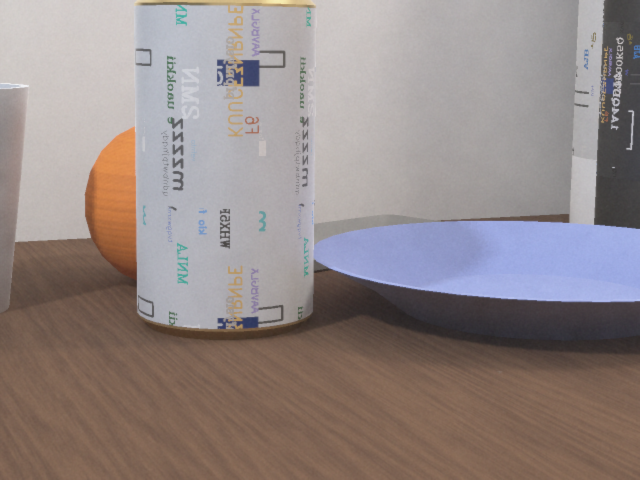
Say whether the can @ (x=225, y=166) is located less than 20 cm from the camera that shot this. (yes/no)

No.

Relative to the plate @ (x=500, y=272), how far back does the spot at pixel (x=497, y=171) sit?

19.7 cm.

What is the distance between the camera and the spot at pixel (x=497, y=406)?

37.6 cm.

the camera and the spot at pixel (x=392, y=182) less than 100 cm apart? (yes/no)

Yes.

Report the depth value at the spot at pixel (x=539, y=302).

42.2 cm.

Tell me which of the spot at pixel (x=88, y=90) and the spot at pixel (x=421, y=302) is more distant from the lens.

The spot at pixel (x=88, y=90).

